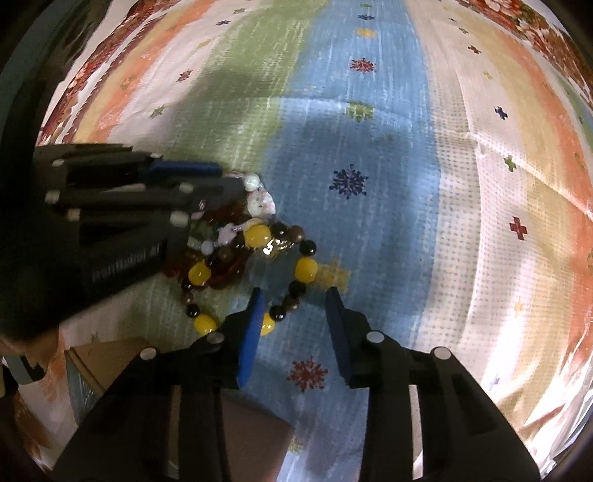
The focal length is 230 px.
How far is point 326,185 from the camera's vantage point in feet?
0.442

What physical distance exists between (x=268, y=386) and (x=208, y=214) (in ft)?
0.383

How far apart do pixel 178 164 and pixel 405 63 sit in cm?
20.4

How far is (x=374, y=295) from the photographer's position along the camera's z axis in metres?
0.119

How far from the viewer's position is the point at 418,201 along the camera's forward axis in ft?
0.405

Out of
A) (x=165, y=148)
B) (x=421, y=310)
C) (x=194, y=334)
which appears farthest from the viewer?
(x=165, y=148)

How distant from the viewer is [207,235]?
0.467 ft

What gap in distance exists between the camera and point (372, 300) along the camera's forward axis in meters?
0.119

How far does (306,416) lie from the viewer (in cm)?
11.0

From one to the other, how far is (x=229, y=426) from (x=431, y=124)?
0.253 metres

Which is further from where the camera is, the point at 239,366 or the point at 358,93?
the point at 358,93

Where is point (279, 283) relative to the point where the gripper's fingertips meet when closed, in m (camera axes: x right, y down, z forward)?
(-0.011, -0.012, 0.002)

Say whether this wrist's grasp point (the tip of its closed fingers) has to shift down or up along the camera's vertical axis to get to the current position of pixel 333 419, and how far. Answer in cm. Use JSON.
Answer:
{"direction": "down", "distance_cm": 7.3}

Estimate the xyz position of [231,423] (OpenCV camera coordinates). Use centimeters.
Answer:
(-4.2, 12.0, 10.9)

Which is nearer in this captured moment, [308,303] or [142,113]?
[308,303]

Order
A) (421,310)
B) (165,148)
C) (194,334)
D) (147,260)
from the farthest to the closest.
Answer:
(165,148), (194,334), (421,310), (147,260)

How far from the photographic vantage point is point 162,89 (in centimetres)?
18.1

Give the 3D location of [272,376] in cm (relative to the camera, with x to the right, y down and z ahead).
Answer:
(-1.4, 8.3, 12.0)

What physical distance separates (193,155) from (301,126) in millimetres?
85

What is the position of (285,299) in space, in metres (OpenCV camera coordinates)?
(-0.006, 0.033, 0.124)

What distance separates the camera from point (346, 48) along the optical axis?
15.2 centimetres

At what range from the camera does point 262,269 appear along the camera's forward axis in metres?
0.134

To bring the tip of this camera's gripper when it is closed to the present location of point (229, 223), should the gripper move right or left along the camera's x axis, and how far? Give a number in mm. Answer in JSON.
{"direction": "left", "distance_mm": 42}

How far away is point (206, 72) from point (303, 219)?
0.626ft

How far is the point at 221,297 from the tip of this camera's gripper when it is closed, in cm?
4.9

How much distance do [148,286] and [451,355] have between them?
0.624 ft

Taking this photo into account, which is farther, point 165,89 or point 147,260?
point 165,89
